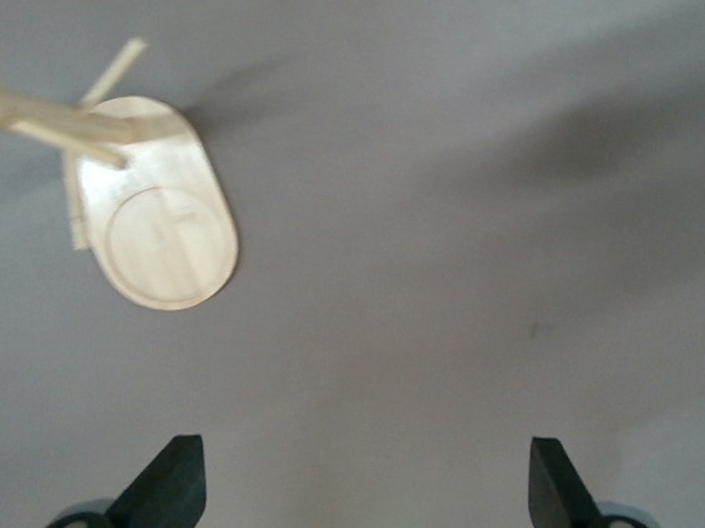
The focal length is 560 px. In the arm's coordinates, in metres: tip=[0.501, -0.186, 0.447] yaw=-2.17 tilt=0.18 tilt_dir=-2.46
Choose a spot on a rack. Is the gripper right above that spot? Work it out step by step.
Rack: pixel (24, 120)
Where the gripper would land: (321, 263)
Offset right in the picture ≈ -0.166 m
Offset up in the picture ≈ 0.124 m
Picture right, in the arm's axes = (cos(yaw), sin(yaw)) = (cos(-2.17), sin(-2.17)) = (-0.564, -0.826)
Picture up, in the arm's axes = (-sin(yaw), cos(yaw)) = (0.826, -0.564)
Move = offset right * picture right + offset up * picture up = -0.166 * (-0.564, -0.826) + 0.124 * (0.826, -0.564) = (0.196, 0.067) m
Target = tip + move = (0.501, -0.186) + (0.196, 0.067) = (0.697, -0.119) m
Length of the move = sqrt(0.196^2 + 0.067^2) = 0.207 m
Lined up (within 0.02 m)? 0.207 >= 0.02, so no
